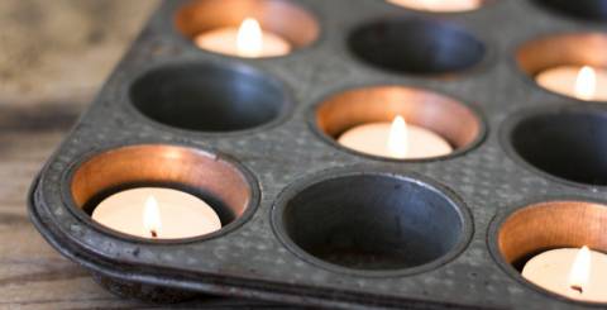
Operator: Identify the larger of the muffin tin cup at (371, 223) and the tea light candle at (157, 214). Reply in plain English.
Robot: I'd go with the muffin tin cup.
Operator: What's the end-to-end length of the candle holder cup at (396, 105)? I need it in cm. A rough figure will do. Reply in plain English.
Robot: My estimate is 6 centimeters.
